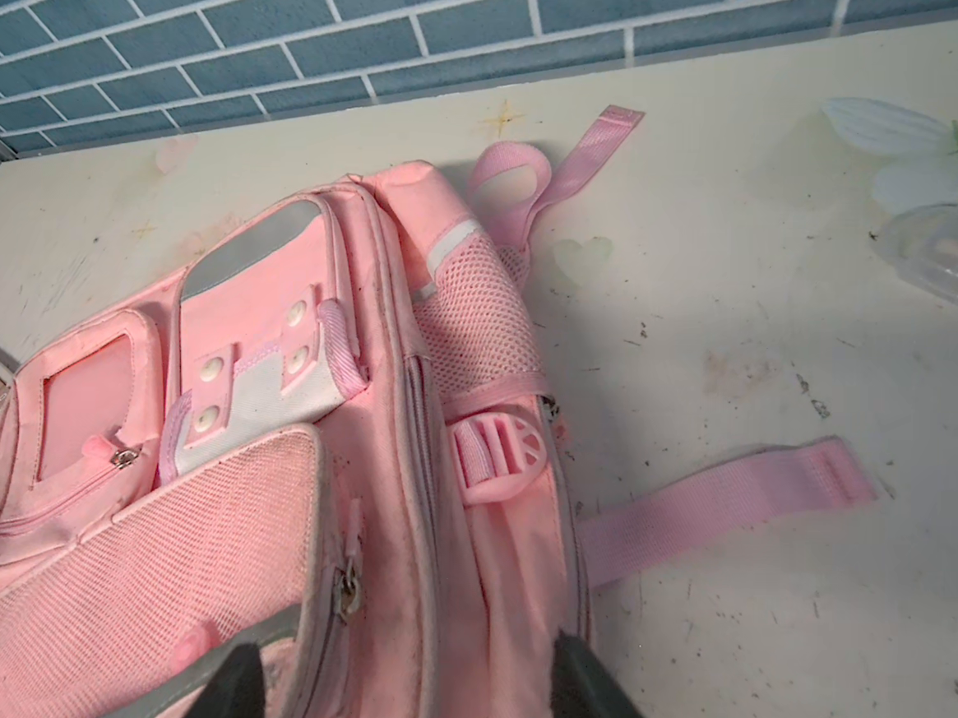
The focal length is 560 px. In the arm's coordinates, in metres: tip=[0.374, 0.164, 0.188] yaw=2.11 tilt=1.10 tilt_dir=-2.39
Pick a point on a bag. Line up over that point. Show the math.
Bag: at (261, 462)
Where the gripper would land: (527, 706)
Offset right in the picture ≈ -0.088 m
Offset up in the picture ≈ 0.079 m
Picture right, in the arm's axes = (cos(yaw), sin(yaw)) = (cos(2.11), sin(2.11)) = (-0.513, 0.858)
Picture up, in the arm's axes = (-sin(yaw), cos(yaw)) = (-0.858, -0.513)
Move = offset right × picture right + offset up × picture up = -0.088 × (-0.513, 0.858) + 0.079 × (-0.858, -0.513) = (-0.023, -0.116) m
Goal = tip + move = (0.374, 0.164) + (-0.023, -0.116) = (0.351, 0.048) m
Distance to move = √((-0.023)² + (-0.116)²) = 0.118 m
Already lined up (within 0.02 m)? 0.118 ≥ 0.02, so no
